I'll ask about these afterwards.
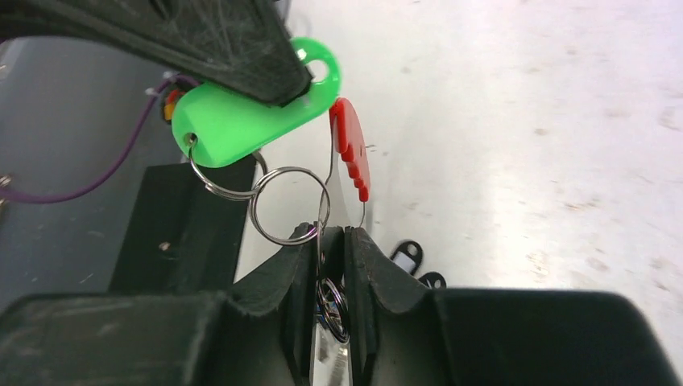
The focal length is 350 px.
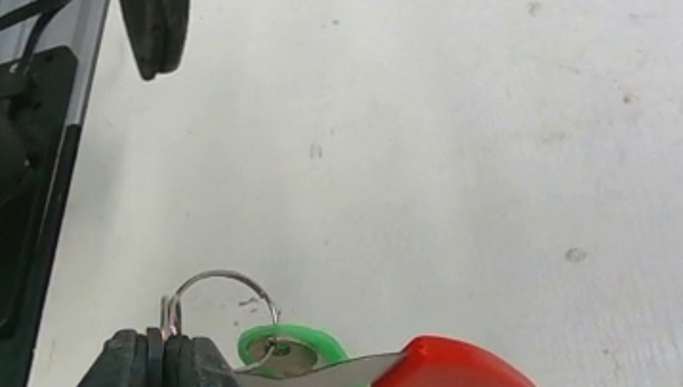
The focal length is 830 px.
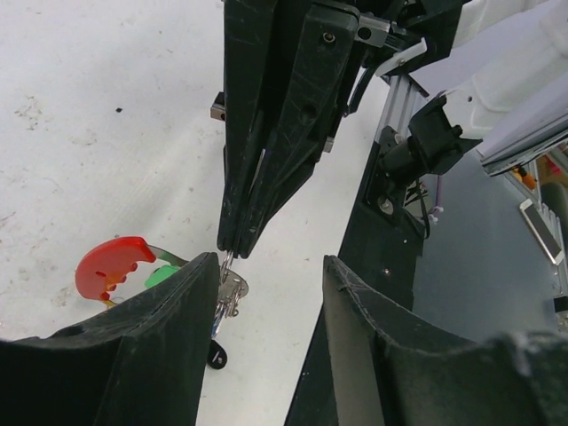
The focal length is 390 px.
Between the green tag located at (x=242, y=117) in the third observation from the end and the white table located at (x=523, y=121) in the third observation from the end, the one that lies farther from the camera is the white table.
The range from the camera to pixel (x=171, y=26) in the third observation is 0.494 meters.
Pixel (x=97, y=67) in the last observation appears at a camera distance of 0.406 meters.
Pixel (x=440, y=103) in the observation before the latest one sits 0.396 meters from the camera.
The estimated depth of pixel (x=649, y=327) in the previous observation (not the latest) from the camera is 0.307 meters.
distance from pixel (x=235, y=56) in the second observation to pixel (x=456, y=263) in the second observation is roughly 0.187 meters
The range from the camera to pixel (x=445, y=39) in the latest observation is 0.285 meters.
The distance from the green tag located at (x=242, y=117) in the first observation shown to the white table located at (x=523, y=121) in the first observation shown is 0.243 meters.
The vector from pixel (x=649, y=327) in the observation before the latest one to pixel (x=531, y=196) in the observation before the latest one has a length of 0.070 meters.
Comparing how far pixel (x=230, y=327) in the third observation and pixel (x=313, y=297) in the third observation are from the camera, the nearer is pixel (x=230, y=327) in the third observation.
